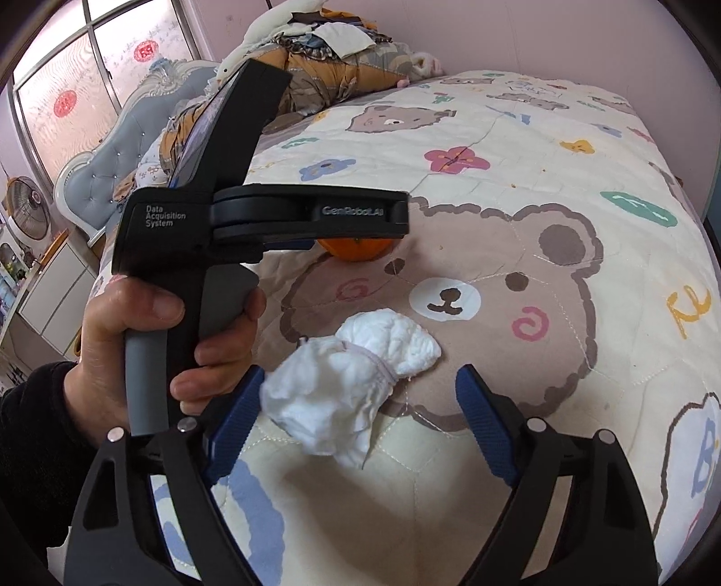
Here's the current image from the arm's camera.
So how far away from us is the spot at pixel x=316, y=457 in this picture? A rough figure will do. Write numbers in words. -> twelve centimetres
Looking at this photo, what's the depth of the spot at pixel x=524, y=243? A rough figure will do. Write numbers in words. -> seventeen centimetres
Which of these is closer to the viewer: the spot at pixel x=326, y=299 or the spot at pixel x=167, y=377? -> the spot at pixel x=167, y=377
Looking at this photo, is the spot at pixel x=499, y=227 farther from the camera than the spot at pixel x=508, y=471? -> yes
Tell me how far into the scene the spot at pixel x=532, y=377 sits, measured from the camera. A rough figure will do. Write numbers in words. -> twelve centimetres
